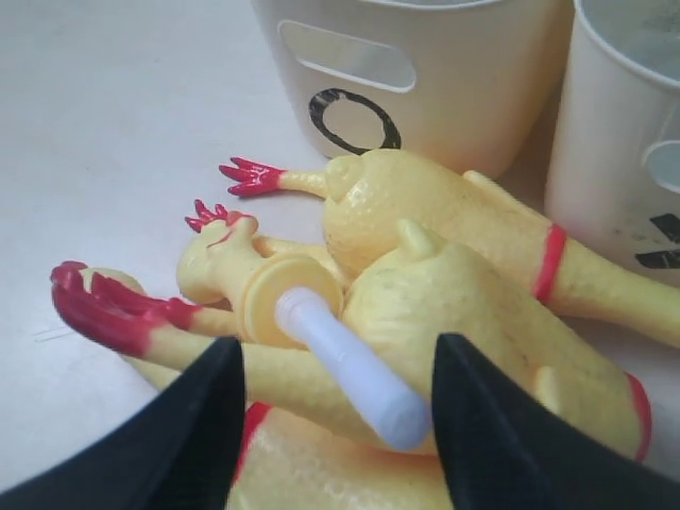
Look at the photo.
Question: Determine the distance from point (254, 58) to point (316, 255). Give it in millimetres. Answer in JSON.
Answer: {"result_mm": 231}

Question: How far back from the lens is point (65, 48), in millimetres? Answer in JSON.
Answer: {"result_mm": 506}

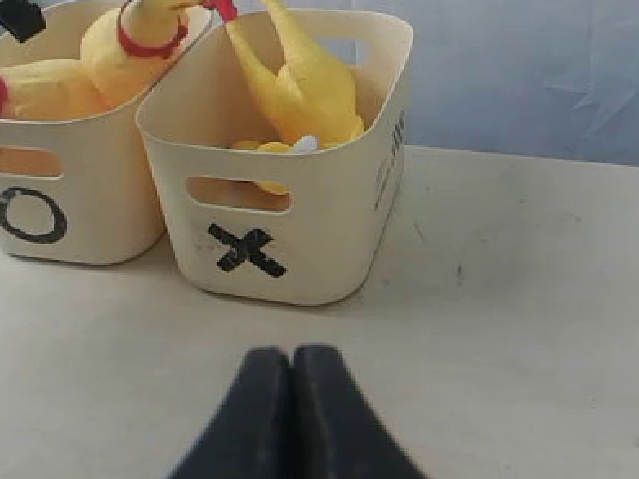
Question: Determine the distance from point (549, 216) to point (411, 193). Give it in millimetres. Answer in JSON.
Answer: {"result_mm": 118}

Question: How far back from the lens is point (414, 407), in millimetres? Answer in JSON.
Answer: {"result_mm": 524}

